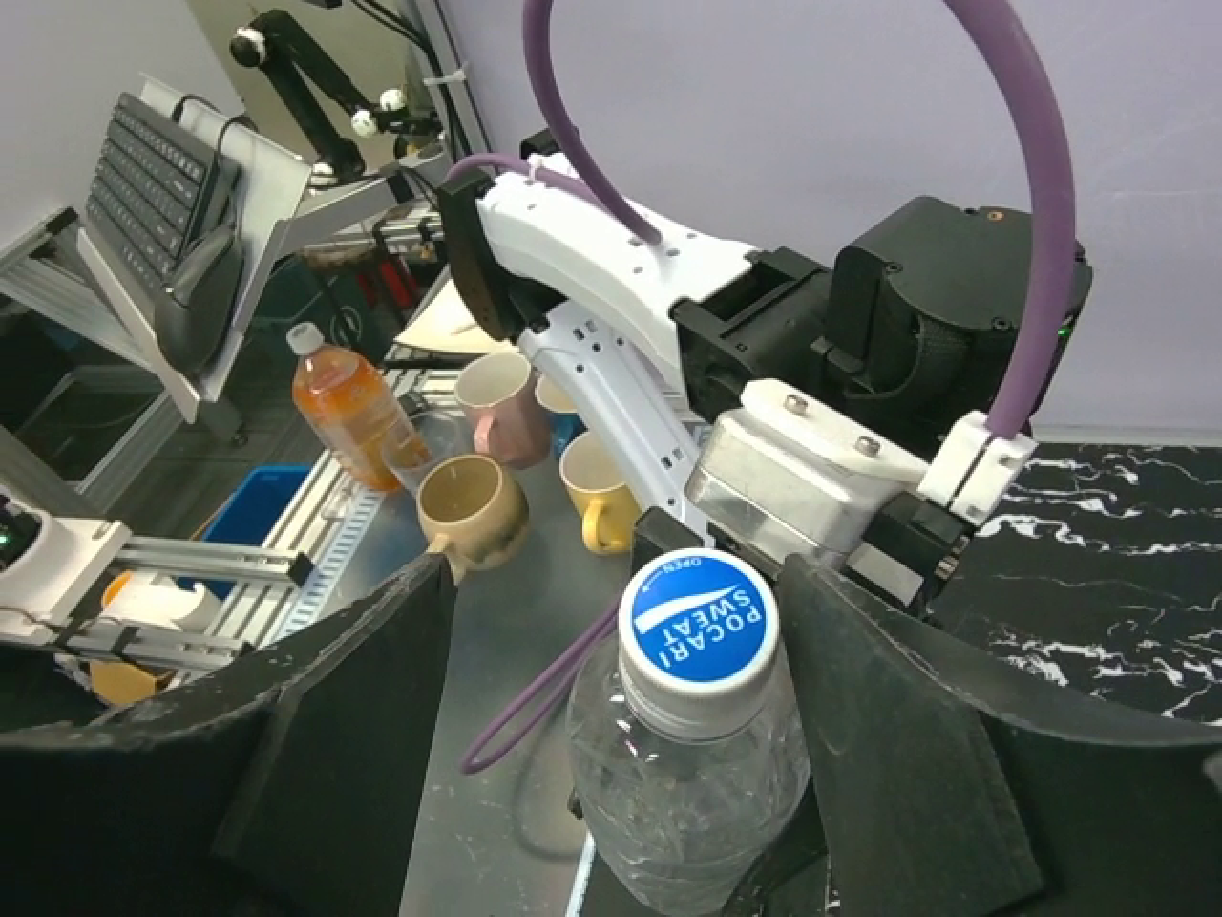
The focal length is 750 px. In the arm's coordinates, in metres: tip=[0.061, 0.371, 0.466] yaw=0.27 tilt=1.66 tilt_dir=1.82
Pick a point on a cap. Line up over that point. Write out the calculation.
Cap: pixel (697, 610)
Spot straight below the gripper: below the image
Error right in the image ≈ 0.017 m
Error up in the image ≈ -0.016 m (measured parallel to the ground, though from here the point appears above the landing spot)
Image right, in the arm's axes = (cos(yaw), sin(yaw)) = (cos(0.27), sin(0.27)) = (0.964, 0.267)
Image up, in the arm's axes = (-sin(yaw), cos(yaw)) = (-0.267, 0.964)
Move = error right · image right + error up · image up = 0.017 · (0.964, 0.267) + (-0.016) · (-0.267, 0.964) = (0.021, -0.011) m
New position = tip + move = (0.061, 0.371) + (0.021, -0.011) = (0.082, 0.360) m
Distance to move = √(0.021² + (-0.011)²) = 0.024 m
Lined up before the move (within 0.02 m)? 0.024 ≥ 0.02, so no
